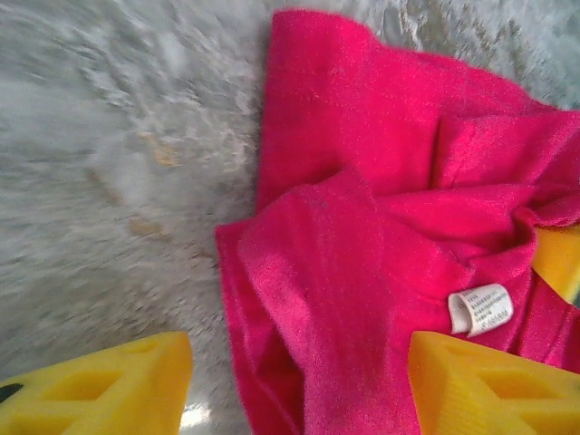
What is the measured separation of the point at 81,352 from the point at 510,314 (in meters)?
0.155

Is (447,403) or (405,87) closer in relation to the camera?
(447,403)

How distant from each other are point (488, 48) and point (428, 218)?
94 mm

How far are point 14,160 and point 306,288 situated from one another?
0.226 ft

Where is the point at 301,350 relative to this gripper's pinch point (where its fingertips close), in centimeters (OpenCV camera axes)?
(0.0, -0.3, -0.8)

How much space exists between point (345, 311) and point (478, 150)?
0.099 metres

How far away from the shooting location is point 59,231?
8.1cm

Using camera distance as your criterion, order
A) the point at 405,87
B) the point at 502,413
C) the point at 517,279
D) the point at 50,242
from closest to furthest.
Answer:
the point at 502,413 < the point at 50,242 < the point at 405,87 < the point at 517,279

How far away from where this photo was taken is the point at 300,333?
8.4cm

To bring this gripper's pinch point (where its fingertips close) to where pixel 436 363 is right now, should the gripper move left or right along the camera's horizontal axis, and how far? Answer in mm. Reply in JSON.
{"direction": "right", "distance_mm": 29}

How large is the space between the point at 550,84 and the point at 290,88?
0.185 meters

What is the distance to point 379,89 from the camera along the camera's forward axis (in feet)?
0.387

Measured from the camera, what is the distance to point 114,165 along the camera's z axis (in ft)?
0.280

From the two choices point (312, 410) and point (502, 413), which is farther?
point (312, 410)

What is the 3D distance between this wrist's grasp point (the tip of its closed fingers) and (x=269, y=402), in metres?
0.020

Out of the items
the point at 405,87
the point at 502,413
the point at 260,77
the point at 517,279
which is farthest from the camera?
the point at 517,279

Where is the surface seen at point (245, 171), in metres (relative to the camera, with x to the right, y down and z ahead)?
(-0.014, -0.014, 0.104)

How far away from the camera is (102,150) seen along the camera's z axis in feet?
0.274

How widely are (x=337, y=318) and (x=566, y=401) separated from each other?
0.045 meters

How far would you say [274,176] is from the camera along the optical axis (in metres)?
0.104

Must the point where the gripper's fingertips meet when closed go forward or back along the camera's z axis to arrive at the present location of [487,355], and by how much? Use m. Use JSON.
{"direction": "back", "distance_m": 0.018}

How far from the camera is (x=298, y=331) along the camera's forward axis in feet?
0.275

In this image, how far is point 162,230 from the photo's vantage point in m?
0.094

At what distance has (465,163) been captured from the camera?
14.3cm

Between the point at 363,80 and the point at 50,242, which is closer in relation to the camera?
the point at 50,242

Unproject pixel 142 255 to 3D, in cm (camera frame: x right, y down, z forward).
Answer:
(-3.9, 1.0, 9.2)

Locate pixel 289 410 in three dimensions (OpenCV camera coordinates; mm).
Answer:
(-1, 53, 98)
